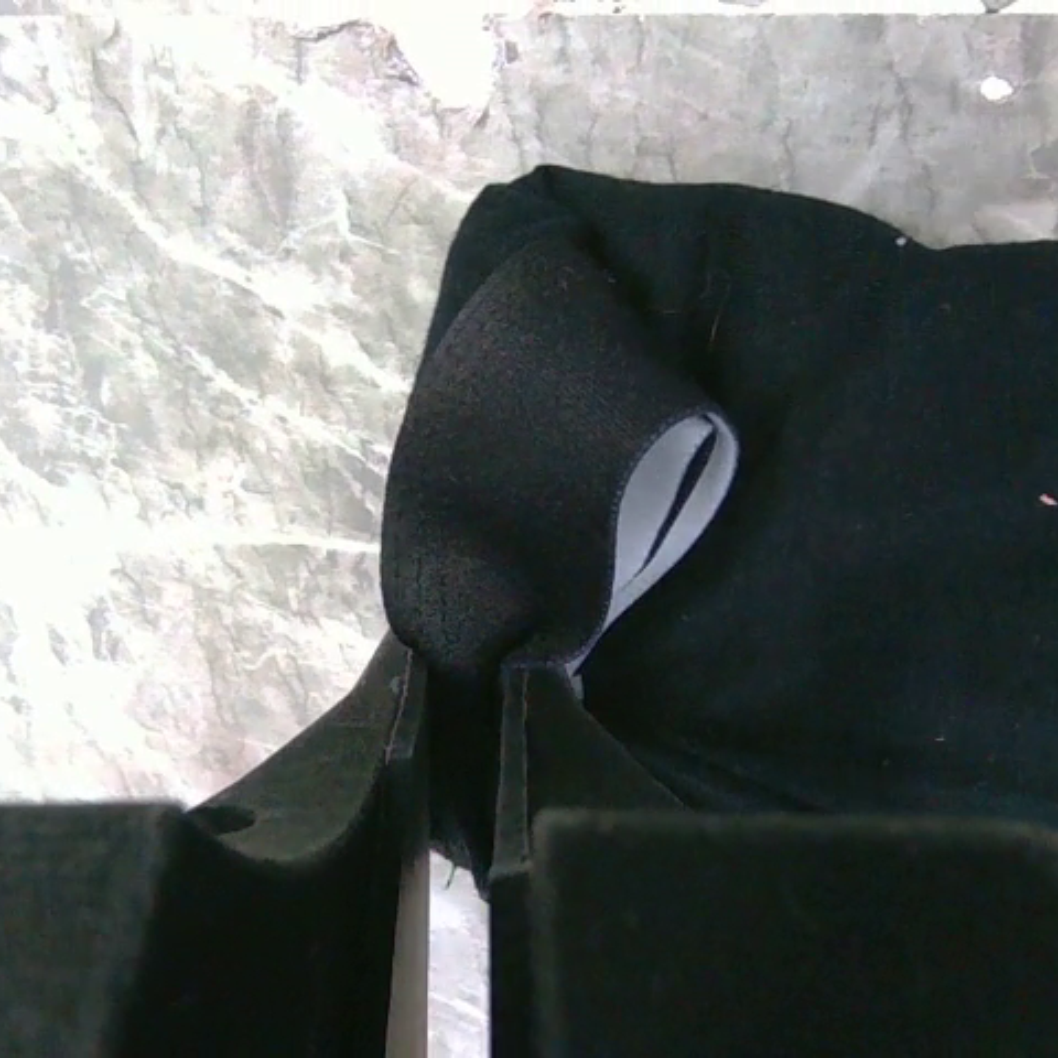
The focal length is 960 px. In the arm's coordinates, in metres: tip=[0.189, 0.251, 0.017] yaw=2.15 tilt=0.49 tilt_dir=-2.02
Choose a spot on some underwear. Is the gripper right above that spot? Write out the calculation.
Underwear: at (999, 508)
Where the gripper would land: (497, 612)
Gap right in the picture ~ 0.070 m
Gap up in the picture ~ 0.030 m
Picture right, in the arm's axes = (cos(yaw), sin(yaw)) = (cos(2.15), sin(2.15)) = (-0.547, 0.837)
Picture up, in the arm's axes = (-sin(yaw), cos(yaw)) = (-0.837, -0.547)
Move = gap right * picture right + gap up * picture up = 0.070 * (-0.547, 0.837) + 0.030 * (-0.837, -0.547) = (-0.063, 0.042) m
New position = tip + move = (0.189, 0.251) + (-0.063, 0.042) = (0.126, 0.293) m
Length of the move = sqrt((-0.063)**2 + 0.042**2) = 0.076 m
Lined up (within 0.02 m)? 0.076 >= 0.02, so no
